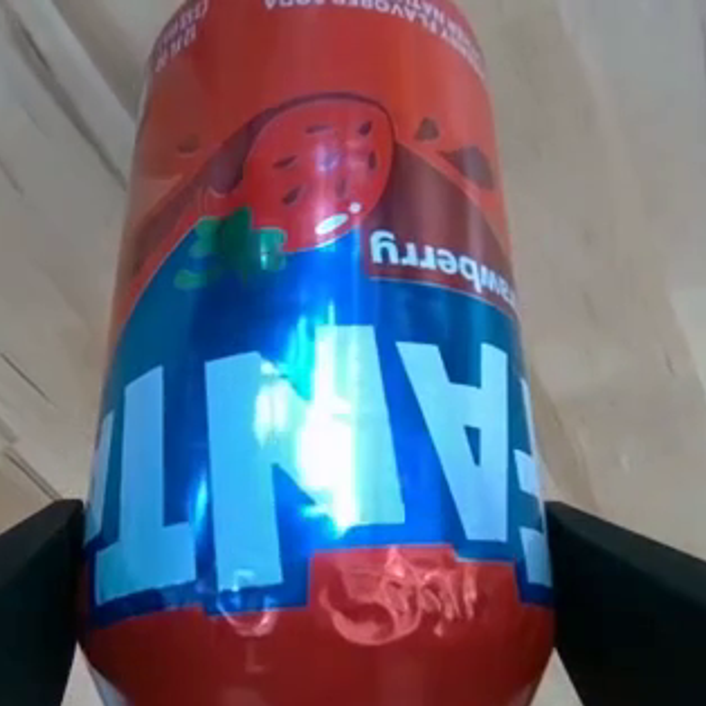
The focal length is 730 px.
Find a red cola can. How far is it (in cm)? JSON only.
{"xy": [315, 594], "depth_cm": 7.6}
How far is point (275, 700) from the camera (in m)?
0.07
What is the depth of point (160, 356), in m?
0.09
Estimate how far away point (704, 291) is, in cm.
17.6
